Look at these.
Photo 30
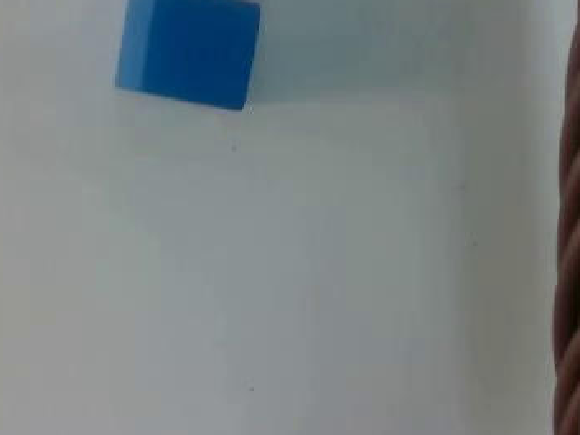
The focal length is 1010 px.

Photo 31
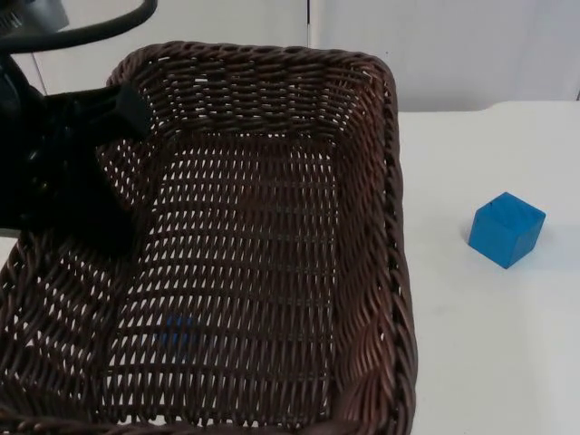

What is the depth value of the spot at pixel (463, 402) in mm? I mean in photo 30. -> That's 336 millimeters.
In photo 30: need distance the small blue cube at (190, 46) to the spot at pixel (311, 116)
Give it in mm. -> ~58 millimeters
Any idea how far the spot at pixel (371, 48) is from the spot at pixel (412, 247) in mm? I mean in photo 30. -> approx 65 millimeters
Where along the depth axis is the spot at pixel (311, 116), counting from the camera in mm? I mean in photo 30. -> 306 millimeters.
